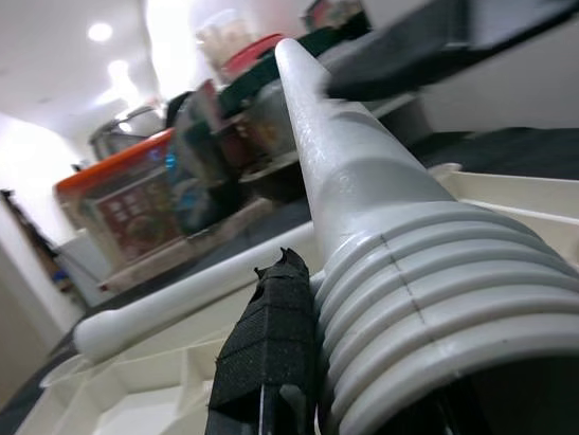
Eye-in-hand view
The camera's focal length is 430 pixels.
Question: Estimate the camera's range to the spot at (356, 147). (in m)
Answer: Approx. 0.133 m.

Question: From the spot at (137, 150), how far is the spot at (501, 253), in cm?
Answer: Approx. 109.4 cm.

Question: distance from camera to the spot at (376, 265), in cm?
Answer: Approx. 6.9 cm.

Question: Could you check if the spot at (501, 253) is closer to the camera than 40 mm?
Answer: No.

